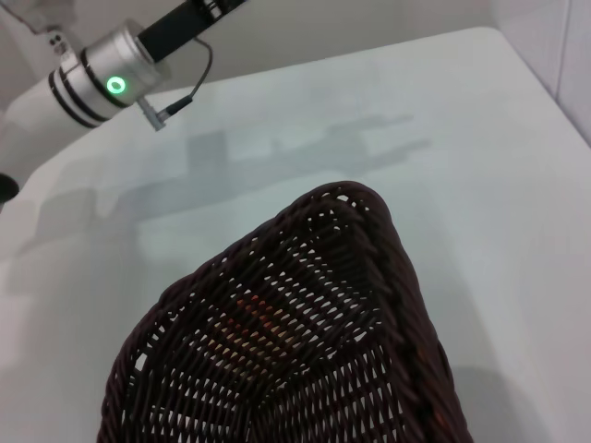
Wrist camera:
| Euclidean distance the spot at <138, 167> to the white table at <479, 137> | 38.9 cm |
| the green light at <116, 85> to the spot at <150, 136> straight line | 24.3 cm |
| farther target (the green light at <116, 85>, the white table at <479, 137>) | the white table |
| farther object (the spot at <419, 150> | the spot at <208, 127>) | the spot at <208, 127> |
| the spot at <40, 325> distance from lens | 52.4 cm |
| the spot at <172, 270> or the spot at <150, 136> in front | the spot at <172, 270> |
